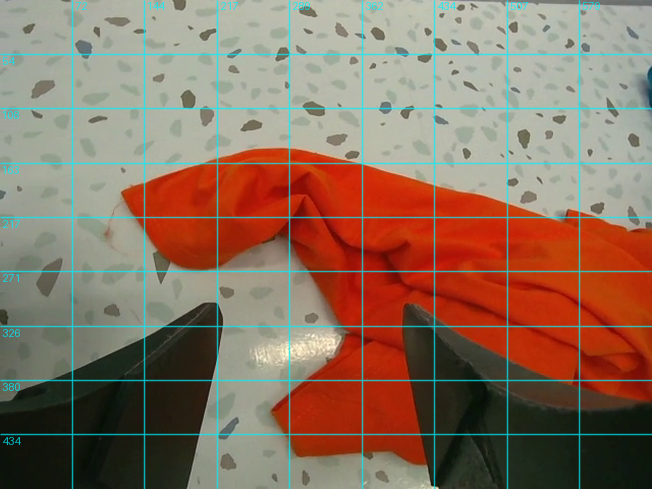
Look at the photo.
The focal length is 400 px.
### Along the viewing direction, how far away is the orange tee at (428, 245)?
29.3 cm.

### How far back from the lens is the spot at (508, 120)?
41.1 cm.

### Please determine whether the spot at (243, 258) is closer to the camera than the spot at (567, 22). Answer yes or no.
Yes.

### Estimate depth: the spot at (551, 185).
38.9 cm.

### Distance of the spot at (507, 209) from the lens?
33.6 cm.

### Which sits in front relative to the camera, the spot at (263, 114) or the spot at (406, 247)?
The spot at (406, 247).

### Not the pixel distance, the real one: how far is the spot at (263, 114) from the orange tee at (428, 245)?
18.9 cm.

